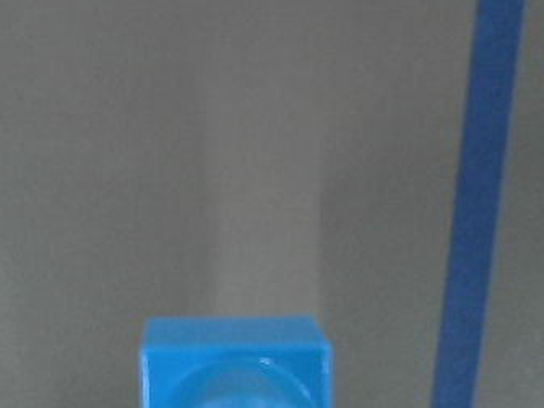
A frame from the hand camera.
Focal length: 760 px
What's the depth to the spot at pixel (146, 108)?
18.5 centimetres
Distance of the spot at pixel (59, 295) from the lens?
19.1 centimetres
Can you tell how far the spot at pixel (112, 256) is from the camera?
19.0 centimetres
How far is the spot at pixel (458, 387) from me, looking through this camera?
20.1 centimetres
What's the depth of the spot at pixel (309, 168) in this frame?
18.9 centimetres
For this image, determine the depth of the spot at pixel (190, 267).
19.2 centimetres
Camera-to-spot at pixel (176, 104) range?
18.5 centimetres
